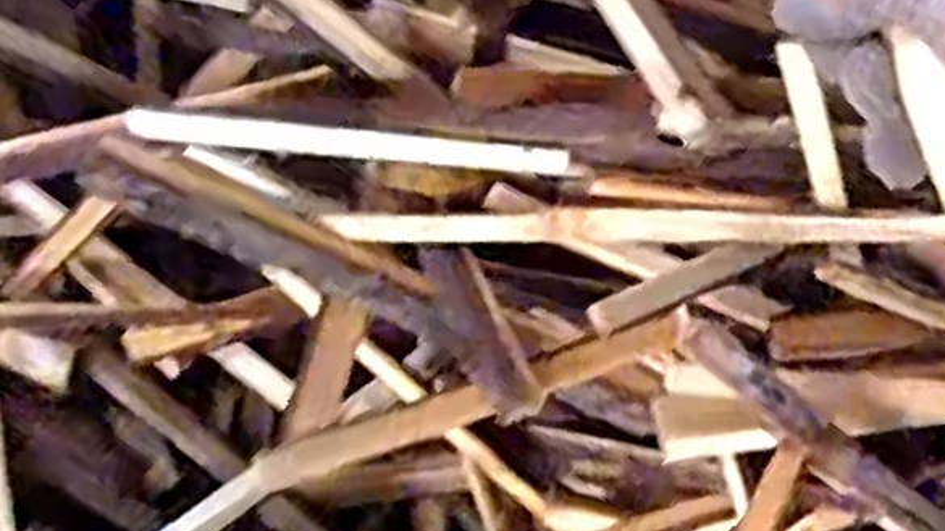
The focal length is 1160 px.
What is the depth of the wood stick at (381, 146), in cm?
71.0
